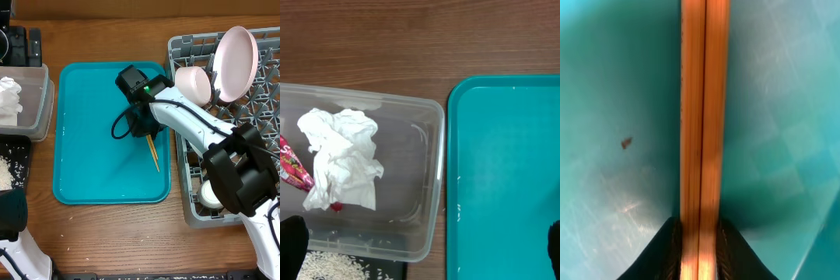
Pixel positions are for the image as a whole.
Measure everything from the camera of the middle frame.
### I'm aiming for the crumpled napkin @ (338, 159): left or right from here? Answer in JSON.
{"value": "left"}

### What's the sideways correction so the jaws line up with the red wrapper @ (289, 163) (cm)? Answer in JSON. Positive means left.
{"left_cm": 19.7}

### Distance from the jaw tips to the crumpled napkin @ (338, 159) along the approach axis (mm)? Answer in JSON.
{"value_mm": 211}

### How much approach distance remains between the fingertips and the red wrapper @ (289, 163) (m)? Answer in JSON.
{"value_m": 0.231}

